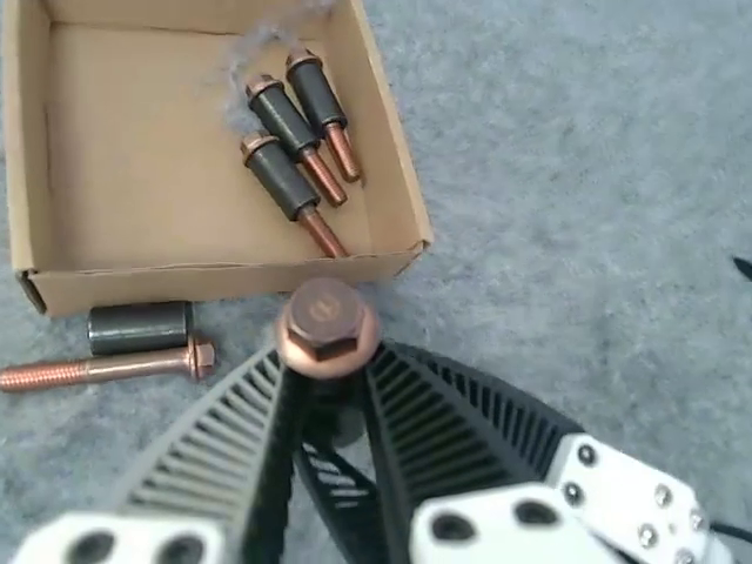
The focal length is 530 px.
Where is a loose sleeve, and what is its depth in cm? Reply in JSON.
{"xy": [140, 328], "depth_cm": 19.9}
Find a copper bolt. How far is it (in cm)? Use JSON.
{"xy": [326, 321], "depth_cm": 11.3}
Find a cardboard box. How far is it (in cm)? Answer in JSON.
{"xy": [140, 153], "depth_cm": 25.2}
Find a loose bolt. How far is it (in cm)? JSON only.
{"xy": [100, 370], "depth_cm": 20.2}
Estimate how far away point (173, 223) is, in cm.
24.4
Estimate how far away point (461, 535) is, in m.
0.073
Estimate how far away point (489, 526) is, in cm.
7.1
